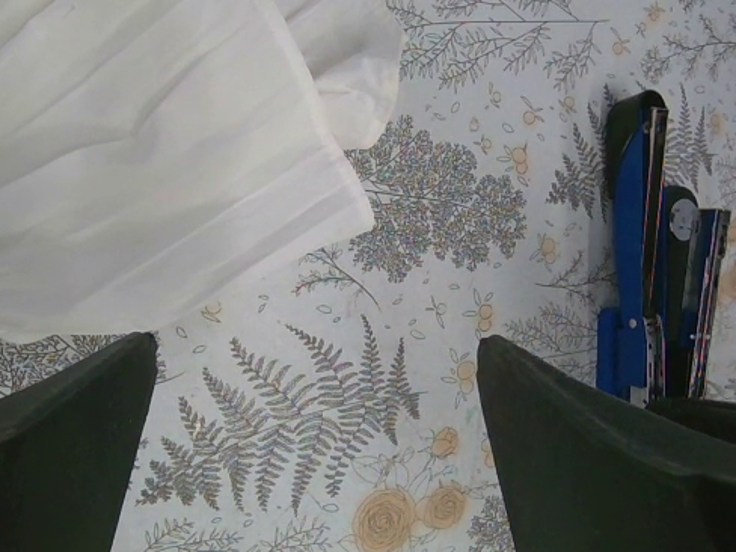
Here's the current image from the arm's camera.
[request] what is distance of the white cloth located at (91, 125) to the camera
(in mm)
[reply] 233
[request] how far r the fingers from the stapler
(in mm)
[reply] 328
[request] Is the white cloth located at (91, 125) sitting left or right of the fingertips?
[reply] left
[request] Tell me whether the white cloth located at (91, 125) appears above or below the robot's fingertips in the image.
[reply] above
